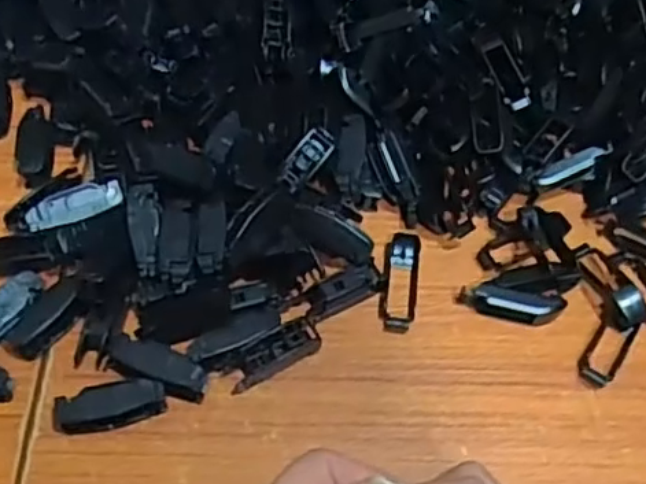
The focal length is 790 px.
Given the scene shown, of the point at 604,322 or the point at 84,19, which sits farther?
the point at 84,19

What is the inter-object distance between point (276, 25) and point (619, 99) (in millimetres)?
211

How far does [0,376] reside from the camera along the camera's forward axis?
0.377m

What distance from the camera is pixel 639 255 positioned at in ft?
1.467

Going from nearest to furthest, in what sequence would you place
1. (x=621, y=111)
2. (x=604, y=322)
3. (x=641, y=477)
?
(x=641, y=477) → (x=604, y=322) → (x=621, y=111)

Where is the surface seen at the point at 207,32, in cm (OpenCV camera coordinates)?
(-6.4, -11.7, 44.2)

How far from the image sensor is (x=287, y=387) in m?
0.393

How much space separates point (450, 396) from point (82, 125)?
0.831 ft

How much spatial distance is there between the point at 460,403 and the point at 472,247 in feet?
0.311

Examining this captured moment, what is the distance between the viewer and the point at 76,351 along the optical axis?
39.0 centimetres

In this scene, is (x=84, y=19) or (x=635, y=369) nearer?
(x=635, y=369)

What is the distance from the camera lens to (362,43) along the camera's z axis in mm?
472

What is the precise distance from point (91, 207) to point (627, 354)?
0.292 meters

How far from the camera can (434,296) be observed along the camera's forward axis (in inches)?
16.85

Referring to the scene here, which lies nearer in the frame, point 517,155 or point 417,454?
point 417,454

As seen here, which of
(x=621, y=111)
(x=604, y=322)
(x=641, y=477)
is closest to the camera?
(x=641, y=477)

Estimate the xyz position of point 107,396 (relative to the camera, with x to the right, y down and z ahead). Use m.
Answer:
(-0.101, 0.073, 0.373)

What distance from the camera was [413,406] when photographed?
0.394 meters

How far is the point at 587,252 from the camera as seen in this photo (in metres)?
0.443

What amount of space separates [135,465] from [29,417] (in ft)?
0.186

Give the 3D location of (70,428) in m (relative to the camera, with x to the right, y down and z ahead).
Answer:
(-0.118, 0.088, 0.372)

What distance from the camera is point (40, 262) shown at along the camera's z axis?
0.409 m

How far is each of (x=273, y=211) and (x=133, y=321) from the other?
0.303 feet
